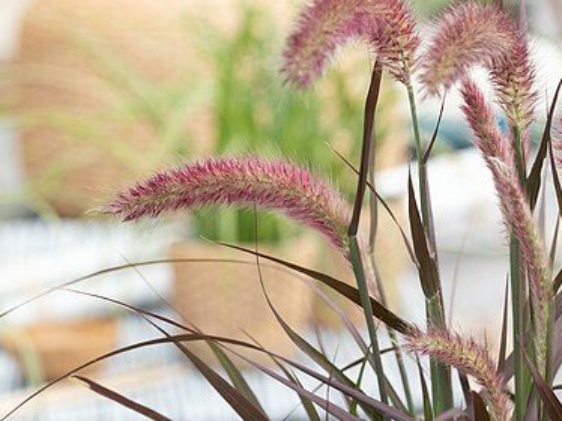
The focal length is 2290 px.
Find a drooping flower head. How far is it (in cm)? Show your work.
Location: (511, 203)
Edge pixels: (469, 80), (538, 360)
Size in the image = √((538 - 469)² + (360 - 80)²) = 288 px
Real size ≈ 17.6 cm
Distance = focal length · real size / size in the image = 2290 · 17.6 / 288 = 139.9 cm
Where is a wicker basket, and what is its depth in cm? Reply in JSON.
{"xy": [140, 65], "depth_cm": 370.5}
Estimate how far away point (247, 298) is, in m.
3.115
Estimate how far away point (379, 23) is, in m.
1.430
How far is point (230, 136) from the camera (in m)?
3.138
